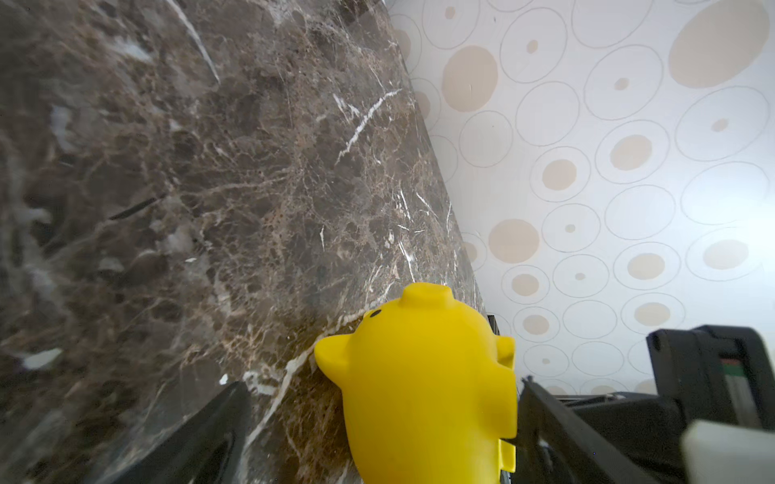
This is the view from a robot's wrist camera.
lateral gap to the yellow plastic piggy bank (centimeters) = 1.7 right
